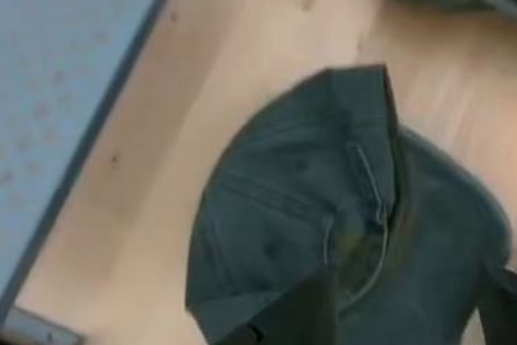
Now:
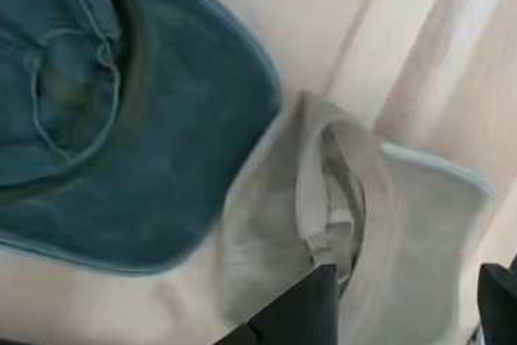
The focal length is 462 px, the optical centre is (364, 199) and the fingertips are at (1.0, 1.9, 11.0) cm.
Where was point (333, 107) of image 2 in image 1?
out of view
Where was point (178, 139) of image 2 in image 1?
[426, 282]
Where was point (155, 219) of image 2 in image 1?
out of view
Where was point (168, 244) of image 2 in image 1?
out of view
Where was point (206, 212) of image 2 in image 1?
out of view
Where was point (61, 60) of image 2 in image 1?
[351, 221]
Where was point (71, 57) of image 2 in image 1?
[357, 218]
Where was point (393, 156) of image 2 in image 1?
out of view
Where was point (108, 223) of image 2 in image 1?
out of view
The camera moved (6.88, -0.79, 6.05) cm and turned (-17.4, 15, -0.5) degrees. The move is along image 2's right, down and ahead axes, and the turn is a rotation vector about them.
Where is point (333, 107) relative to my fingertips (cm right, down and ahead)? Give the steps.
Match in image 1: out of view, so can't triangulate
Estimated depth ≈ 29.0 cm
Right of the camera = (x - centre x) × depth / focal length = (333 - 364) × 29.0 / 462 = -1.9 cm
Down from the camera = (y - centre y) × depth / focal length = (107 - 199) × 29.0 / 462 = -5.8 cm
Offset = (right, down, depth) - fingertips = (-1.9, -5.8, 29.0) - (1.0, 1.9, 11.0) = (-2.9, -7.7, 18.0) cm
If I closed now, would that point be between the fingertips? no
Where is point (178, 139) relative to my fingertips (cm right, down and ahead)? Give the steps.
Match in image 1: (426, 282)
Lens distortion: small
Without the rotation = (426, 282) rotated by (17.4, -15, 0.5) degrees = (303, 140)
Parallax in x = 303 - 178 = 125 px
Pixels from centre = 303 - 364 = -61 px
Depth = (focal length × move right - pixels from centre × move ahead) / parallax = (462 × 6.88 - (-61) × 6.05) / 125 = (3178.56 - (-369.05)) / 125 = 3547.61 / 125 = 28.4 cm
Right of the camera = (x - centre x) × depth / focal length = (178 - 364) × 28.4 / 462 = -11.4 cm
Down from the camera = (y - centre y) × depth / focal length = (139 - 199) × 28.4 / 462 = -3.7 cm
Offset = (right, down, depth) - fingertips = (-11.4, -3.7, 28.4) - (1.0, 1.9, 11.0) = (-12.4, -5.6, 17.4) cm
If I closed now, would that point be between the fingertips? no
